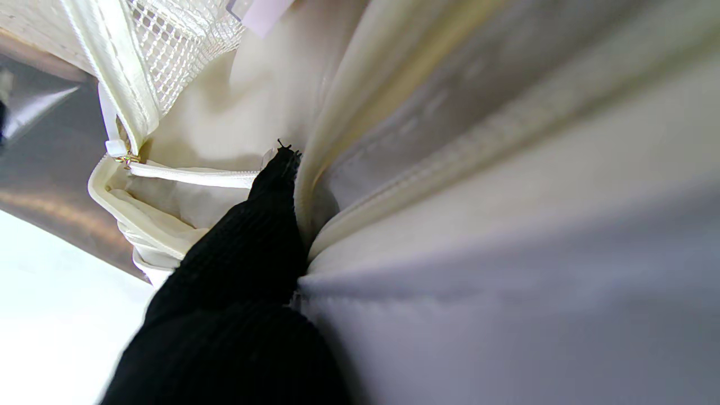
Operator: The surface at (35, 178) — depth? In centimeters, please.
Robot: 38.6cm
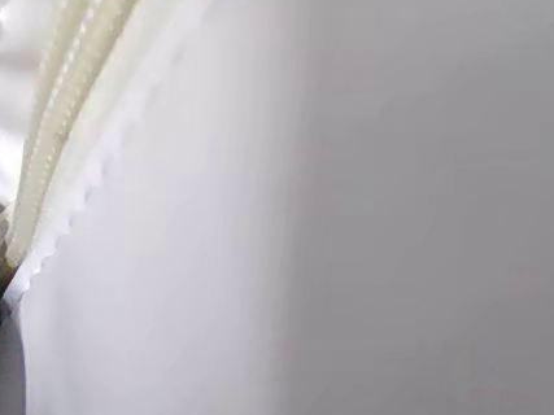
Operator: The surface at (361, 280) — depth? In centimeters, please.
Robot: 7.3cm
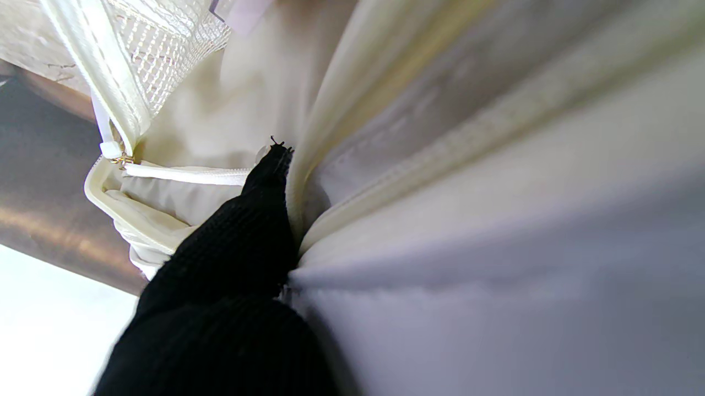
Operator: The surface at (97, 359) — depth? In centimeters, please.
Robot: 32.1cm
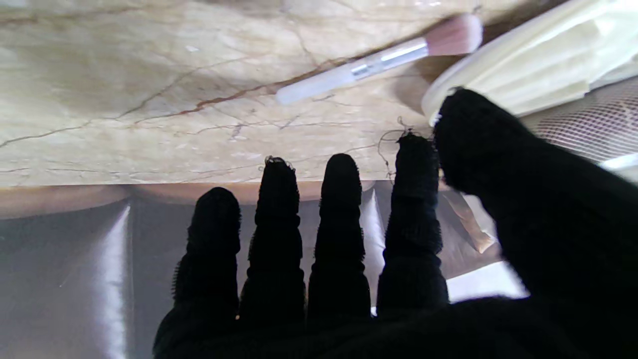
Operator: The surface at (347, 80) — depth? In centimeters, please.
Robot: 16.9cm
